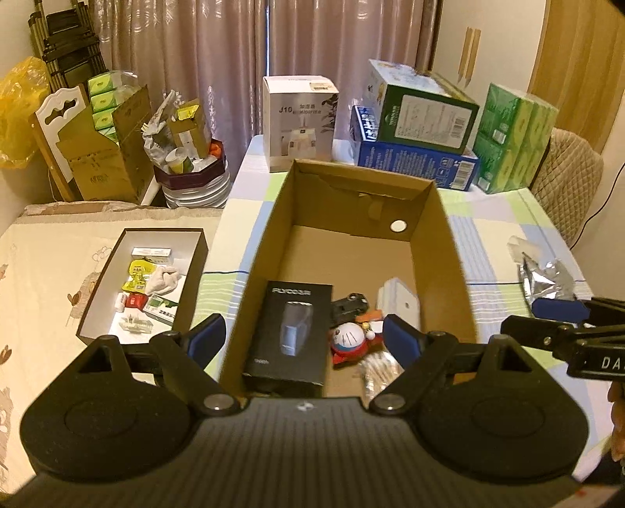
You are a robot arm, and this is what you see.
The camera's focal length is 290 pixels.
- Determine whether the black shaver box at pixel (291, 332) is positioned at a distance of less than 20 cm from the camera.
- No.
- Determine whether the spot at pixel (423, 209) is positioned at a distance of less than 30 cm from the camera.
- No.
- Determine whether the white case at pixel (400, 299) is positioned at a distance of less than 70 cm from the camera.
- Yes.
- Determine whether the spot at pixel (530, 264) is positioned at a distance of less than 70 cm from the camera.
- Yes.
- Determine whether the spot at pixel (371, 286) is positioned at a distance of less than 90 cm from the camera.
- Yes.
